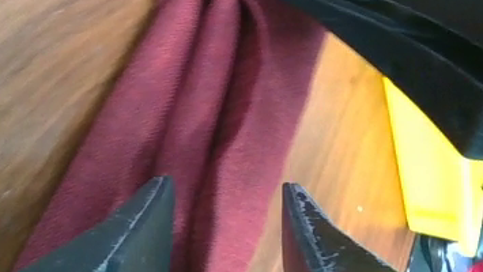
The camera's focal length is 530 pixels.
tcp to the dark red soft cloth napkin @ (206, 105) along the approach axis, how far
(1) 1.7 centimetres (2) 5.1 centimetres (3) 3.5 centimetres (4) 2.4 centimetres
2
